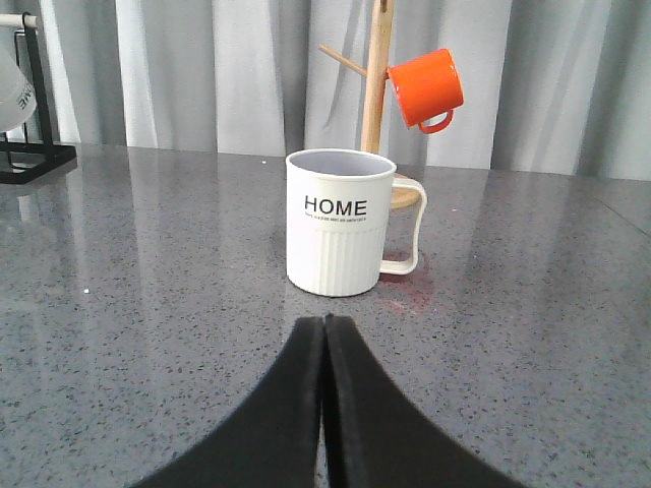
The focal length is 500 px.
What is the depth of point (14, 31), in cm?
62.1
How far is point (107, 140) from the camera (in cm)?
79.8
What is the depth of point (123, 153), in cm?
72.5
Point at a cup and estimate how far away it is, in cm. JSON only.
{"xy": [338, 187], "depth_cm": 34.1}
